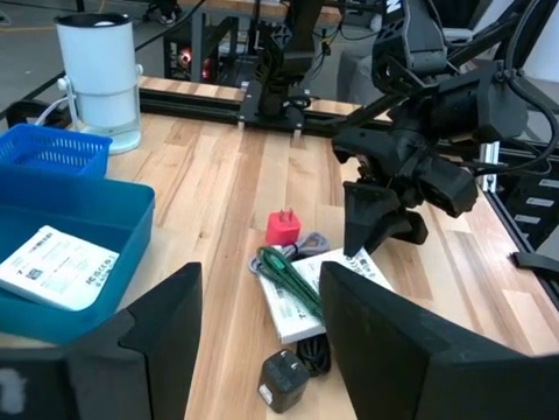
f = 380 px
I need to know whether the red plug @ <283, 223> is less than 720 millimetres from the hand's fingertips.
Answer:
yes
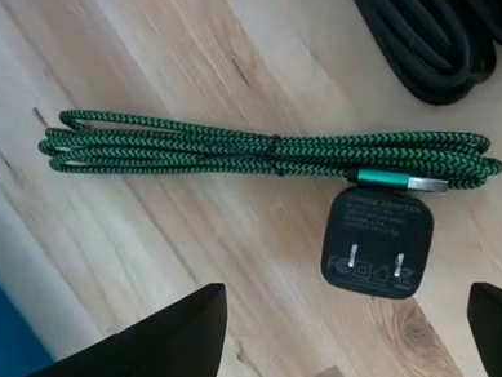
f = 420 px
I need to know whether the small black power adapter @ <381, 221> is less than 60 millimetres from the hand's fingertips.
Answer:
yes
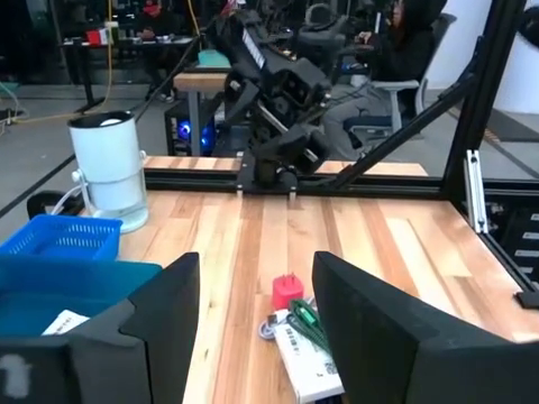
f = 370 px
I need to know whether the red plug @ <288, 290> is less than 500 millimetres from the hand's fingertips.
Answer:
yes
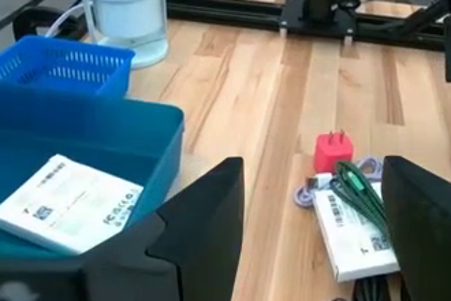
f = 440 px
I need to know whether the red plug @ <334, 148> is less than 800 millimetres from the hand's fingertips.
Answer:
yes
